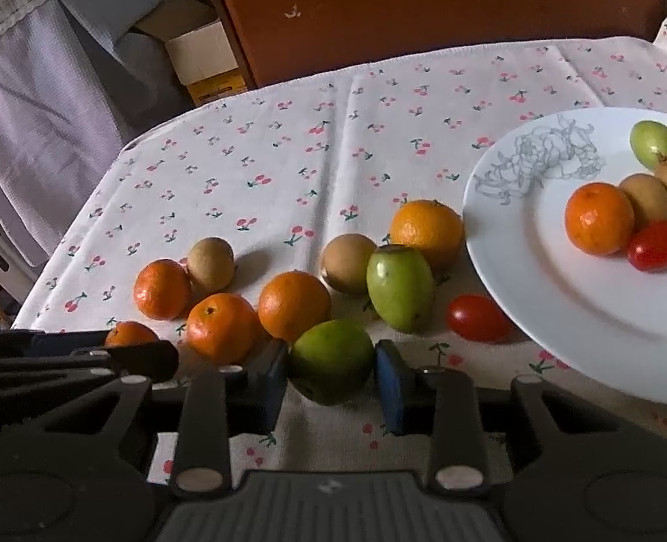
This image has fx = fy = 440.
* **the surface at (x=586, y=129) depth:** 22.9 cm.
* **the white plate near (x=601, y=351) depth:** 13.9 cm.
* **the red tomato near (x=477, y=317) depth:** 16.4 cm.
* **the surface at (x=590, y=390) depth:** 13.9 cm.
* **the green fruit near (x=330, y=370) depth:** 13.7 cm.
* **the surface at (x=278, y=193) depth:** 28.5 cm.
